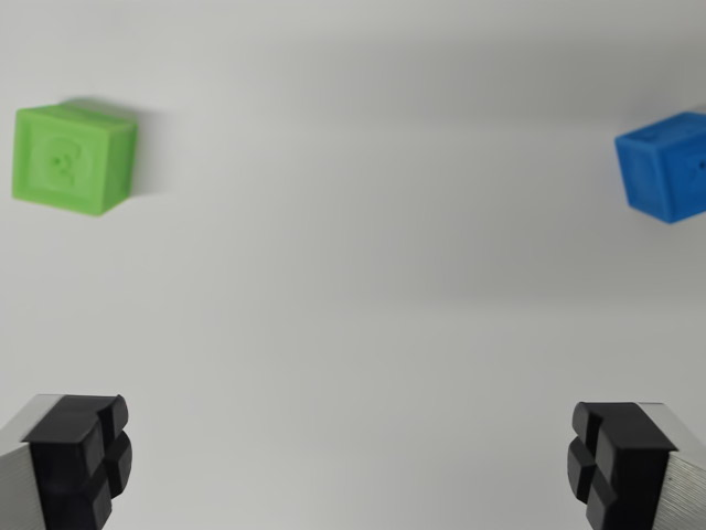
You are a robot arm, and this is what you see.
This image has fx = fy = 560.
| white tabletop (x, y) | [354, 288] |
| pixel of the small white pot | not found |
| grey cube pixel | can't see any grey cube |
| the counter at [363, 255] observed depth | 42.3 centimeters |
